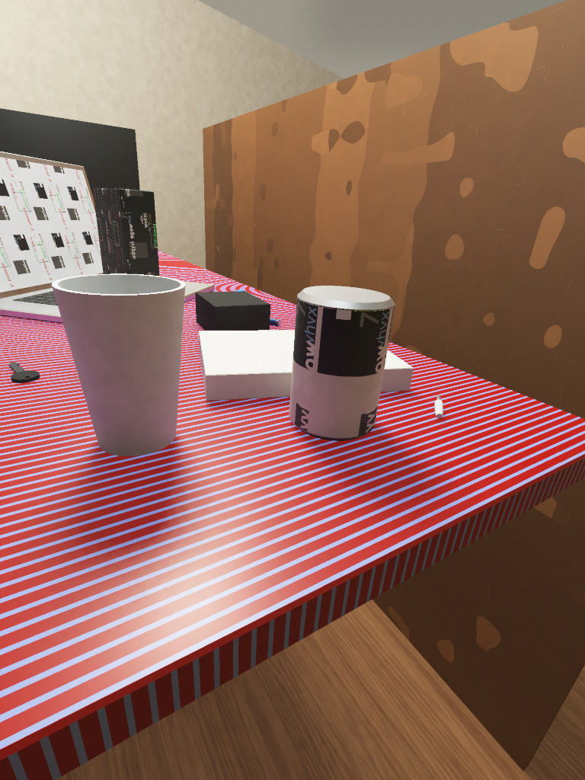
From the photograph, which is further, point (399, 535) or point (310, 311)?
point (310, 311)

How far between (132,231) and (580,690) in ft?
4.733

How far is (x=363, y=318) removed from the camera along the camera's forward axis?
27.5 cm

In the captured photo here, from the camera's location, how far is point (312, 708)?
3.129 ft

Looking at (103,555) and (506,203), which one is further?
(506,203)

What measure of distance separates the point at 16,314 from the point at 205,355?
1.177 ft

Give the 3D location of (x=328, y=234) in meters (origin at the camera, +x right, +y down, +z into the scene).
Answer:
(0.102, -0.437, 1.130)

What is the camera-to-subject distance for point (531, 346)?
0.708m

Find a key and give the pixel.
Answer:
[23, 374]

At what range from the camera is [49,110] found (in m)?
2.529

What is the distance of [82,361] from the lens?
249mm

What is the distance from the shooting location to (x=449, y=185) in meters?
0.792

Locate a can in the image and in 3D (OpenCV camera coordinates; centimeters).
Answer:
(339,360), at (3.4, -2.1, 28.7)

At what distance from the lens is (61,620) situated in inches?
6.65

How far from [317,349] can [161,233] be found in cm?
351.9

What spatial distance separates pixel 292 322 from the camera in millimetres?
655

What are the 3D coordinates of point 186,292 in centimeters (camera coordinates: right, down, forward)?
(-20.2, -18.5, 76.3)

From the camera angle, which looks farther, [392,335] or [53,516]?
[392,335]

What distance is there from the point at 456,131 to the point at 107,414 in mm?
831
